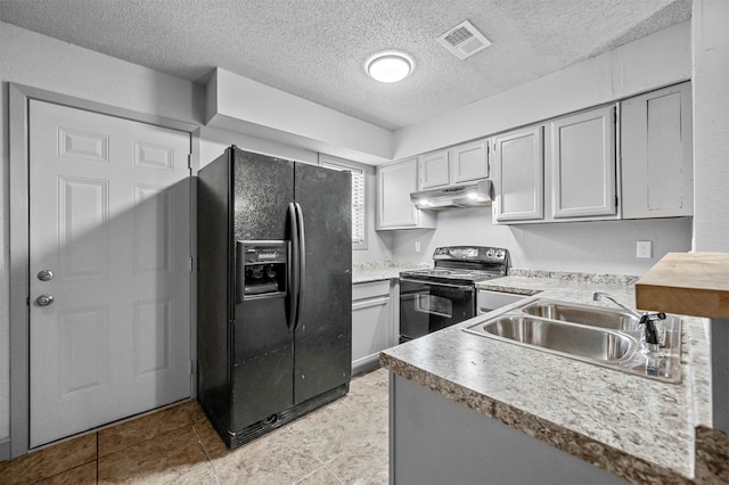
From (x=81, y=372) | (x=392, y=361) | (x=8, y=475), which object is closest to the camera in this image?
(x=392, y=361)

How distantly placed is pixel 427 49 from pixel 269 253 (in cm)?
170

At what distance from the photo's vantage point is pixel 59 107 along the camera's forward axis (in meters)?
2.01

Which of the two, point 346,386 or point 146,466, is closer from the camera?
point 146,466

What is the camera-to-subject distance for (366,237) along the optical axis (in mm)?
3836

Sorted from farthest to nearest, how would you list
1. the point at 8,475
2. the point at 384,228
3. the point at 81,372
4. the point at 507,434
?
the point at 384,228 → the point at 81,372 → the point at 8,475 → the point at 507,434

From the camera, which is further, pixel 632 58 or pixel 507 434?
pixel 632 58

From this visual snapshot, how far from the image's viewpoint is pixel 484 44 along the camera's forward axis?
2.06 m

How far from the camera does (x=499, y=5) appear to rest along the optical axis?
1.73 metres

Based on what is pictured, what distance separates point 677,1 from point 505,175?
1.33 meters

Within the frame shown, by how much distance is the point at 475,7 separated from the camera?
5.72 ft

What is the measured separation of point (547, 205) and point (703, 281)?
2362mm

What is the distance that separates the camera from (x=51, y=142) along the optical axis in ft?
6.47

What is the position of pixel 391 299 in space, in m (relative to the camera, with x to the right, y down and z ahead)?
(0.26, 0.56, 3.10)

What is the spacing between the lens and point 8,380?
1.82 metres

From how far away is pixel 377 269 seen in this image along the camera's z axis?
386 cm

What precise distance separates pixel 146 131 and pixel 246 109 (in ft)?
2.41

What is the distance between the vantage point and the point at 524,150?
2.60 m

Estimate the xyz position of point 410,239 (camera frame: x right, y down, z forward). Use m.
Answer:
(0.57, -0.04, 3.91)

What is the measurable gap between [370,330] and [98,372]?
6.55 ft

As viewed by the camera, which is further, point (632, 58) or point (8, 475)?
point (632, 58)

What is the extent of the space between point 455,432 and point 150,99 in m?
2.75

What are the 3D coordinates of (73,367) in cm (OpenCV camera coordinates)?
(-187, 80, 203)
